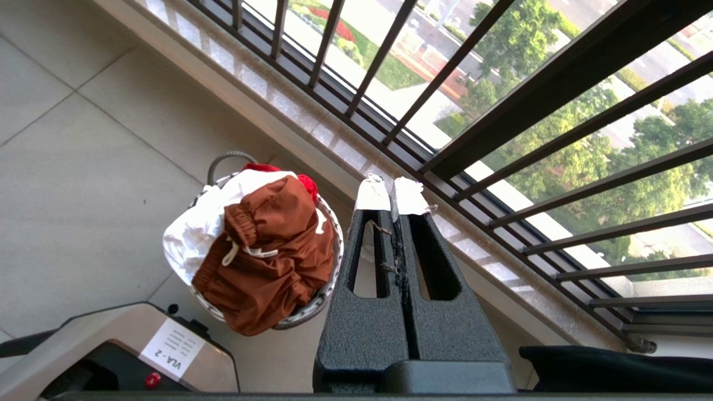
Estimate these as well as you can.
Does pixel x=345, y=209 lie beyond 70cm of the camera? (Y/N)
Y.

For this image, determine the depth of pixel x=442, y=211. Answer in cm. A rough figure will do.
112cm.

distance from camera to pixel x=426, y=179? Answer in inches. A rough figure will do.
41in.

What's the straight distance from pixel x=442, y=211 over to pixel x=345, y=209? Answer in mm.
381mm.

